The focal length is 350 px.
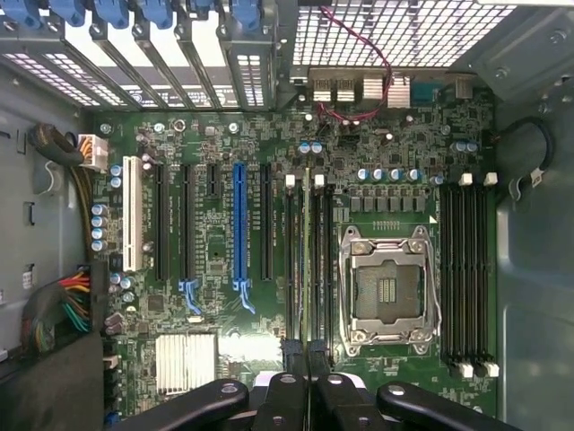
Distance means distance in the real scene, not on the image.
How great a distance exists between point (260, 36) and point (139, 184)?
15.6 centimetres

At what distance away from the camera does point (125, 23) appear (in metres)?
0.166

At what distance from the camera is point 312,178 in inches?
10.60

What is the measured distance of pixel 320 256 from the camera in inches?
11.03

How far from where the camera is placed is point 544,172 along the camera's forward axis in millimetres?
239

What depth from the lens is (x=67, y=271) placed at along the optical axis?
253 mm

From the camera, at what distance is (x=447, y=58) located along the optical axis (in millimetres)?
236

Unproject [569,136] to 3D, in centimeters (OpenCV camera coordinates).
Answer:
(17.6, -5.2, 21.7)

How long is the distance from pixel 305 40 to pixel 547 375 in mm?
271

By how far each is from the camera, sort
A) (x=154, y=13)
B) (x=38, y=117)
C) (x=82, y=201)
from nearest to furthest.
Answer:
1. (x=154, y=13)
2. (x=38, y=117)
3. (x=82, y=201)

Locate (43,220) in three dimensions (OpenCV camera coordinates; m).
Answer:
(-0.159, 0.001, 0.229)

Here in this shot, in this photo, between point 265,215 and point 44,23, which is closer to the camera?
point 44,23

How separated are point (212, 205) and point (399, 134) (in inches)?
6.35

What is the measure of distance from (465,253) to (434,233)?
2.9cm

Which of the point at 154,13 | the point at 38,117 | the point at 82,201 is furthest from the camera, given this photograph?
the point at 82,201

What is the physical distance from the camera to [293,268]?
0.280 meters

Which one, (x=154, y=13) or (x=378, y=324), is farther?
(x=378, y=324)

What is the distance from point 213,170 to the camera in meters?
0.275

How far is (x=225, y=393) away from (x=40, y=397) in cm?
16.1

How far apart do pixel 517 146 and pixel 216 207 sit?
9.20 inches

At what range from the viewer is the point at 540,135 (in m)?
0.238

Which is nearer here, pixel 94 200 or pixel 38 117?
pixel 38 117

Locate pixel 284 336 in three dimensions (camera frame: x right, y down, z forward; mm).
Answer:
(-1, 92, 280)
